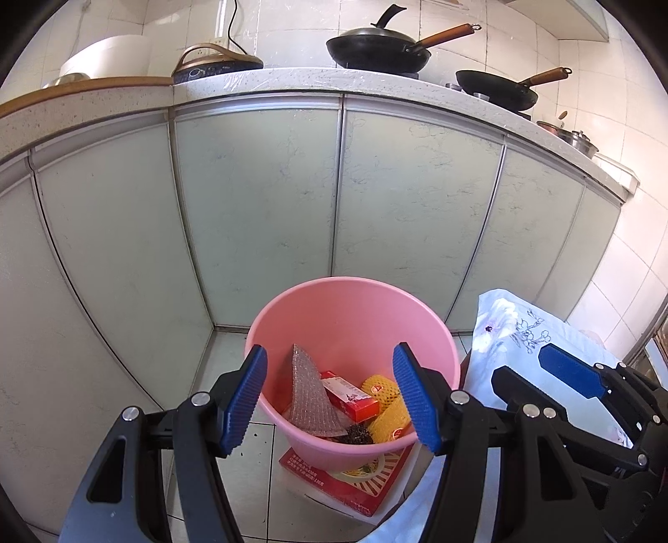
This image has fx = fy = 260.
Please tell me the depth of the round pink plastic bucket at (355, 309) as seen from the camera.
14.2 in.
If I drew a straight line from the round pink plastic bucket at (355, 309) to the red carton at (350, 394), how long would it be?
4.9 in.
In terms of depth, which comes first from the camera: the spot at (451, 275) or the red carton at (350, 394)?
The red carton at (350, 394).
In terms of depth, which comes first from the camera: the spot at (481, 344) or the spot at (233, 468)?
The spot at (481, 344).
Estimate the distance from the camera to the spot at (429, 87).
14.9 in.
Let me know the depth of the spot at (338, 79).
14.9 in.
